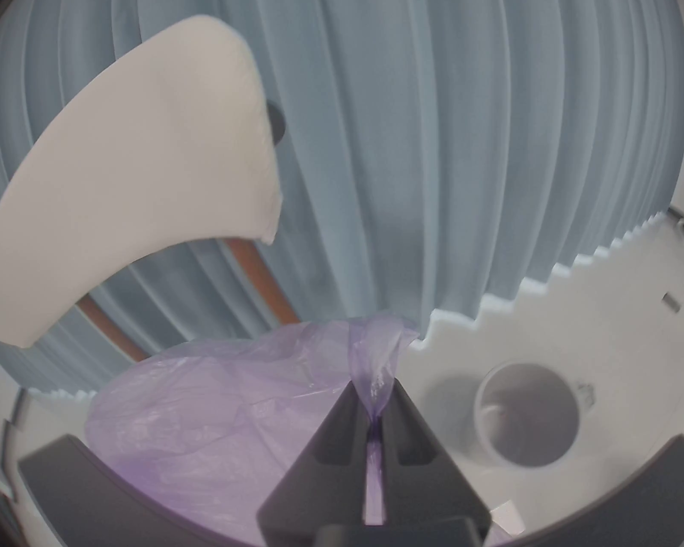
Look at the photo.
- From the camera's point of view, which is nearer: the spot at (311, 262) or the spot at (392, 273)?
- The spot at (311, 262)
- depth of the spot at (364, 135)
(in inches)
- Approximately 14.2 inches
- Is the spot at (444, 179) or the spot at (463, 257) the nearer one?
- The spot at (444, 179)
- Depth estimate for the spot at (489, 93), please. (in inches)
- Approximately 11.1 inches
